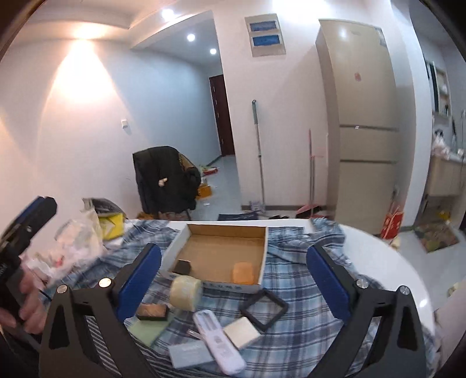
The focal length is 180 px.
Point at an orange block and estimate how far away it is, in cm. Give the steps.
Position in the image: (243, 272)
Opposite edges: (231, 273), (253, 273)
Apparent size = 253 - 231 = 22 px
Actual size ≈ 4.6 cm
Depth = focal length * actual size / apparent size = 180 * 4.6 / 22 = 37.6 cm
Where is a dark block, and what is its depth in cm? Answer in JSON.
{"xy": [182, 267], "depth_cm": 38.0}
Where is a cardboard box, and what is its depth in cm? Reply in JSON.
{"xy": [221, 250], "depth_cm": 45.8}
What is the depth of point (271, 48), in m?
1.233
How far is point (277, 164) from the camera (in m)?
1.730
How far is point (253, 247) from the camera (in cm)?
45.1
